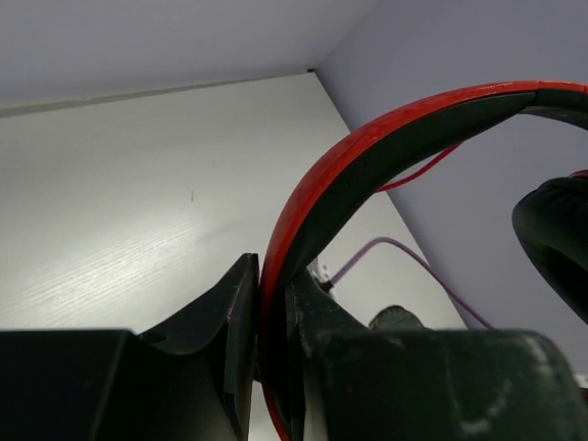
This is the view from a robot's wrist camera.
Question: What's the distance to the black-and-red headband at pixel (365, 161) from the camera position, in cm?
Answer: 11.2cm

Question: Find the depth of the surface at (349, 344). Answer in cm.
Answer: 3.3cm

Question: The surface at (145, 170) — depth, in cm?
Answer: 60.3cm

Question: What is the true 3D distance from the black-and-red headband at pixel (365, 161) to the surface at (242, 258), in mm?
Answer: 53mm

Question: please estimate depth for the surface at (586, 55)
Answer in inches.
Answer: 24.2in

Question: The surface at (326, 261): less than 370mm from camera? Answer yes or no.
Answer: no

